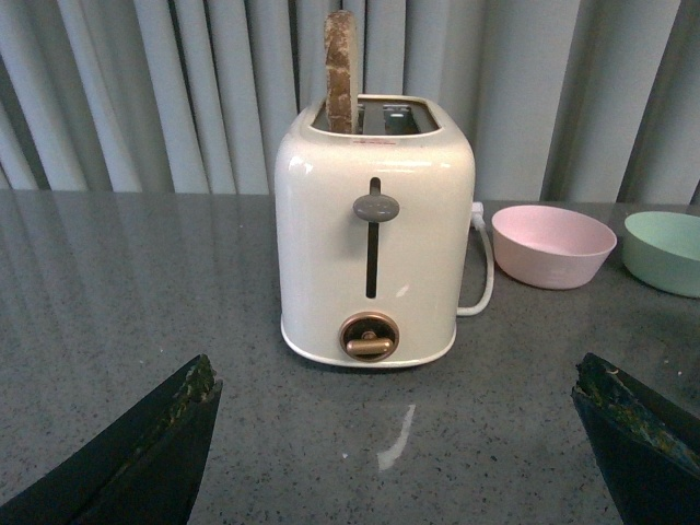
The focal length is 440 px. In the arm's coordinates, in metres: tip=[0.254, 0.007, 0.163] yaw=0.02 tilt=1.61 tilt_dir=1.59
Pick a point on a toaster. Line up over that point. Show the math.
Toaster: pixel (373, 202)
Spot straight below the gripper: below the image
Offset right in the image ≈ 0.004 m
Offset up in the image ≈ 0.136 m
Image right, in the arm's axes = (cos(yaw), sin(yaw)) = (cos(0.02), sin(0.02)) = (1.000, 0.020)
Image up, in the arm's axes = (-sin(yaw), cos(yaw)) = (-0.020, 1.000)
Move = offset right × image right + offset up × image up = 0.004 × (1.000, 0.020) + 0.136 × (-0.020, 1.000) = (0.001, 0.136) m
Goal = tip + move = (0.254, 0.007) + (0.001, 0.136) = (0.255, 0.143) m
Distance to move = √(0.001² + 0.136²) = 0.136 m
Lined up already (within 0.02 m)? 0.136 ≥ 0.02, so no
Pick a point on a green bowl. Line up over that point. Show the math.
Green bowl: pixel (664, 261)
Spot straight below the gripper: below the image
Offset right in the image ≈ 0.291 m
Offset up in the image ≈ 0.282 m
Image right, in the arm's axes = (cos(yaw), sin(yaw)) = (cos(0.02), sin(0.02)) = (1.000, 0.020)
Image up, in the arm's axes = (-sin(yaw), cos(yaw)) = (-0.020, 1.000)
Move = offset right × image right + offset up × image up = 0.291 × (1.000, 0.020) + 0.282 × (-0.020, 1.000) = (0.285, 0.288) m
Goal = tip + move = (0.254, 0.007) + (0.285, 0.288) = (0.539, 0.295) m
Distance to move = √(0.285² + 0.288²) = 0.405 m
Lined up already (within 0.02 m)? 0.405 ≥ 0.02, so no
